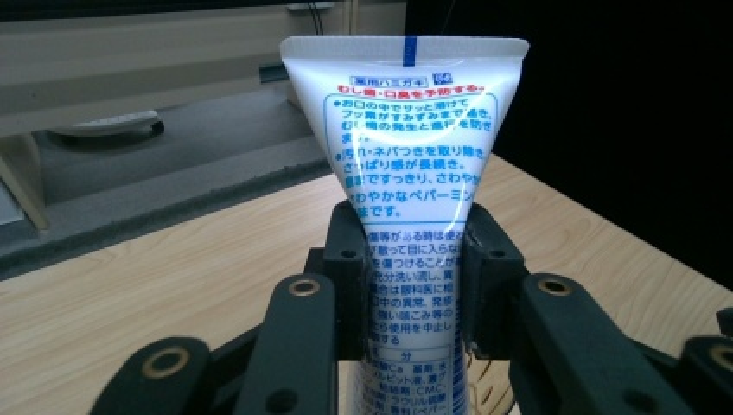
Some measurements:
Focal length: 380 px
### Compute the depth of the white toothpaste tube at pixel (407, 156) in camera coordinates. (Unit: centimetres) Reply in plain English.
From the lens, the white toothpaste tube at pixel (407, 156) is about 8.8 centimetres away.

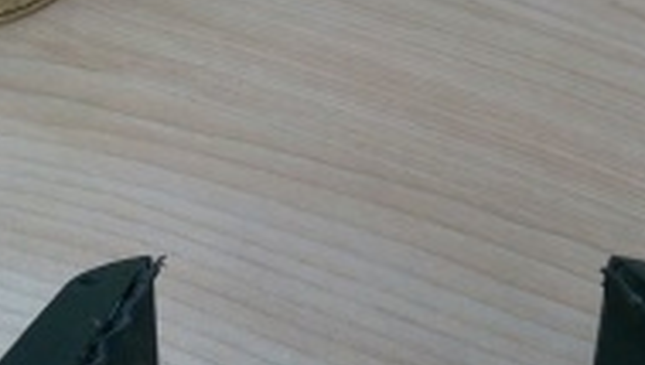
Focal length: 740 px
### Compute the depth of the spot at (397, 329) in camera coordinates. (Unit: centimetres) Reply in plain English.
From the lens, the spot at (397, 329) is about 16.4 centimetres away.

